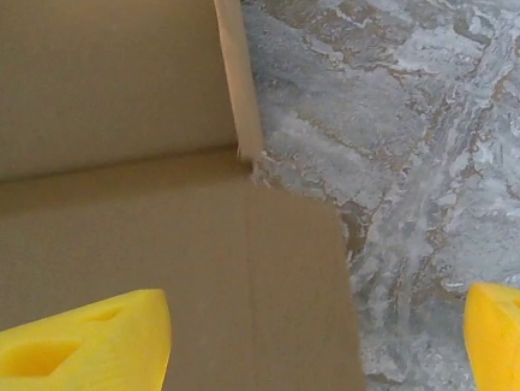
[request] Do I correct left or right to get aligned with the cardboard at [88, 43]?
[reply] left
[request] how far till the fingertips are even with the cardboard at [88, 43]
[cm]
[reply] 23.1
